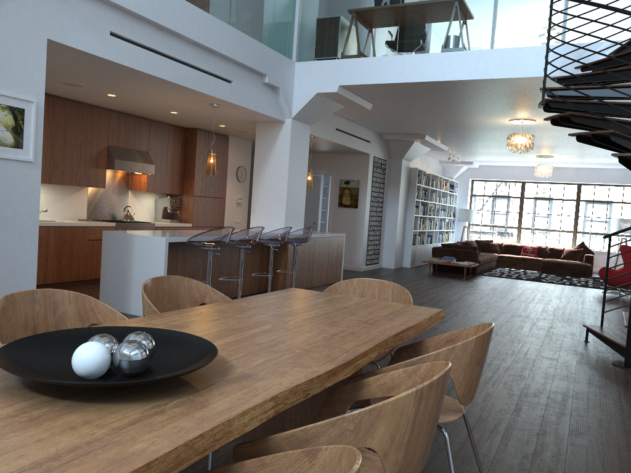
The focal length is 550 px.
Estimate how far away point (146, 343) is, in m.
1.562
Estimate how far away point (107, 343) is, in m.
1.526
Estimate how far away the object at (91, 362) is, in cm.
147.4
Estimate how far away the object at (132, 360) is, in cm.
151.1
